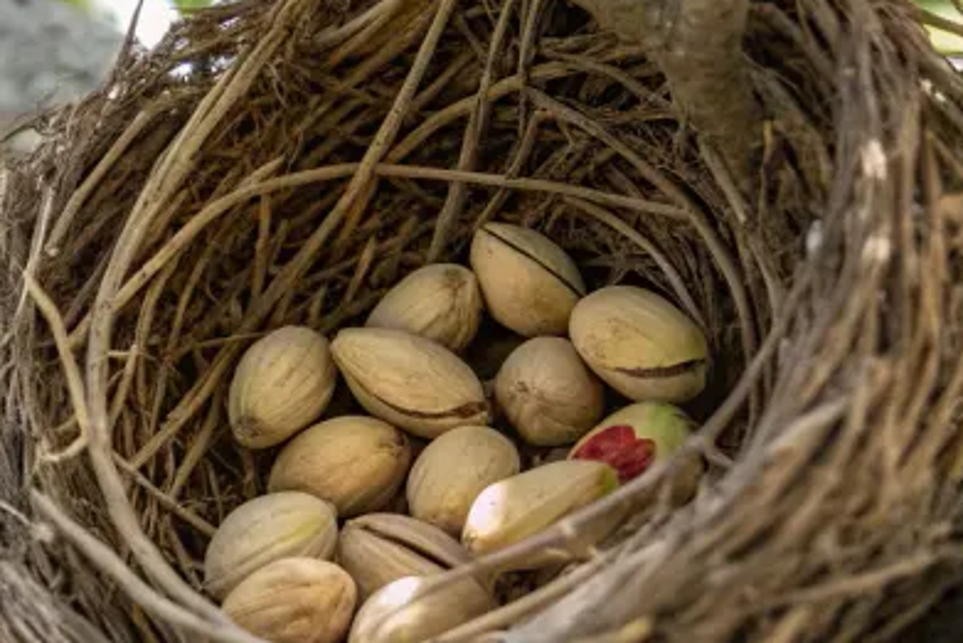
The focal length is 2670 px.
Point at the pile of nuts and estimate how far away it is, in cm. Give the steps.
Position in the image: (464, 471)
Edge pixels: (213, 594), (666, 299)
Size in the image = √((666 − 213)² + (594 − 299)²) = 541 px
Actual size ≈ 7.2 cm
Distance from the camera = focal length × actual size / size in the image = 2670 × 7.2 / 541 = 35.5 cm
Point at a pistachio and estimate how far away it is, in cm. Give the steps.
Position in the image: (410, 380)
Edge pixels: (333, 343), (488, 417)
Size in the image = √((488 − 333)² + (417 − 343)²) = 172 px
Actual size ≈ 2.3 cm
Distance from the camera = focal length × actual size / size in the image = 2670 × 2.3 / 172 = 35.7 cm
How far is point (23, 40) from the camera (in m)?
0.443
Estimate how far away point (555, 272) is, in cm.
36.6
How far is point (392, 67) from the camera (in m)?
0.376
